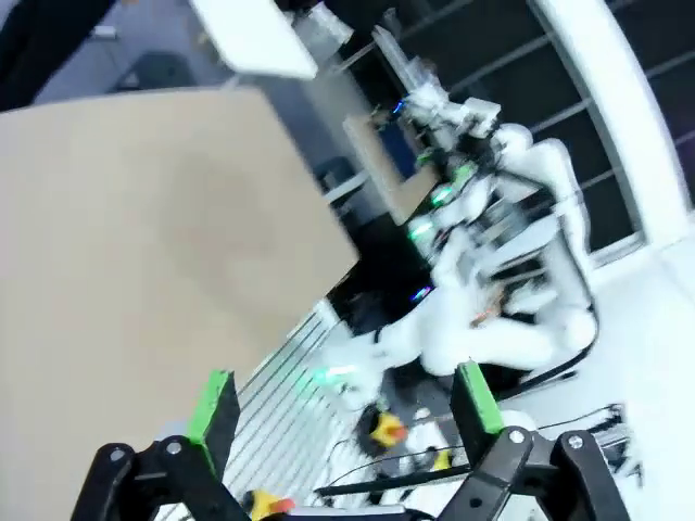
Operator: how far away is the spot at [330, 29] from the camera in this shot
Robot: 199cm
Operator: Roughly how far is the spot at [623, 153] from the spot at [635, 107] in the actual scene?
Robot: 53cm
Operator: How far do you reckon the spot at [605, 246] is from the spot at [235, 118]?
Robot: 462cm
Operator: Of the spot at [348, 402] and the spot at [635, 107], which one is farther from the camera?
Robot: the spot at [635, 107]
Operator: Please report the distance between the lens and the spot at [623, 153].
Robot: 335cm
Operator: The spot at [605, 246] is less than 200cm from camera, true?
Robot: nope
